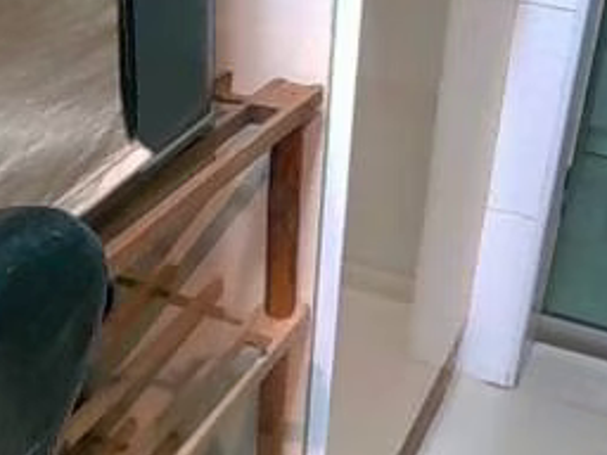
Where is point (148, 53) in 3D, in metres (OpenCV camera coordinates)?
(-0.071, -0.080, 0.443)

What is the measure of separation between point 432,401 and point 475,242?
0.199 metres

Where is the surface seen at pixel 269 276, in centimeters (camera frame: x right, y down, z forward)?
(-2.4, 3.4, 70.5)

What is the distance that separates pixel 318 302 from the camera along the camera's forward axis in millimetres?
730

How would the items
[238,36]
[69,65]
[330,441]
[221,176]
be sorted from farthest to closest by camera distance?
1. [330,441]
2. [238,36]
3. [221,176]
4. [69,65]

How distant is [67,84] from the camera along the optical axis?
38.9 centimetres

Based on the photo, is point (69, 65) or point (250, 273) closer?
point (69, 65)

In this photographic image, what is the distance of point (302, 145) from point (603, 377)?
79.0 cm

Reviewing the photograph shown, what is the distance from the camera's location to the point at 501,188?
1.135m

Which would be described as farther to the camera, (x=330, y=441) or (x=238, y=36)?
(x=330, y=441)

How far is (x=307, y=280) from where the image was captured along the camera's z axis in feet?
2.355

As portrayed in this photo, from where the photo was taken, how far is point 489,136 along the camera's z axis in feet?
3.484

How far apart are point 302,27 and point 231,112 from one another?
0.261 feet

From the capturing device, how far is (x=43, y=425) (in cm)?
9.0

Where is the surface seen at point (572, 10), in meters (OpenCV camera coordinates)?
(0.289, -0.233, 1.017)

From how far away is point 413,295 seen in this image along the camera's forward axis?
0.926m

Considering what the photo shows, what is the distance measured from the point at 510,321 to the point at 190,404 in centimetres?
65.8

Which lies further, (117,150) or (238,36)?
(238,36)

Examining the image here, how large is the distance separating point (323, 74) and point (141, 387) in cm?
23.1

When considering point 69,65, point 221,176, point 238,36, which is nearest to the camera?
point 69,65

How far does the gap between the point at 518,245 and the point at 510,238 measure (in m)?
0.013

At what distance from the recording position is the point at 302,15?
2.036 feet

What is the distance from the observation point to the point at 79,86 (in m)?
0.398
